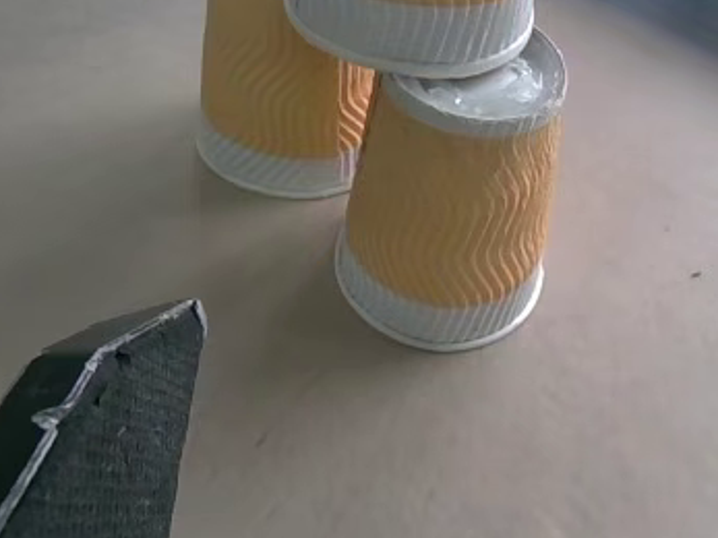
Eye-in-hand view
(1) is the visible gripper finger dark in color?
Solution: Yes, the finger is black or dark grey.
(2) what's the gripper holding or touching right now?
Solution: nothing visible
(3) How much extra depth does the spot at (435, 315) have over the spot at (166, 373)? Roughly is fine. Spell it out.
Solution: six inches
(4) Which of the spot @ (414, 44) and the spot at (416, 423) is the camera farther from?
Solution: the spot at (416, 423)
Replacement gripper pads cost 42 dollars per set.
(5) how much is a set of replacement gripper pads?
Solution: A set costs 42 dollars.
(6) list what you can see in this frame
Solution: Three upside-down orange and white paper cups, a beige surface and a dark gripper finger.
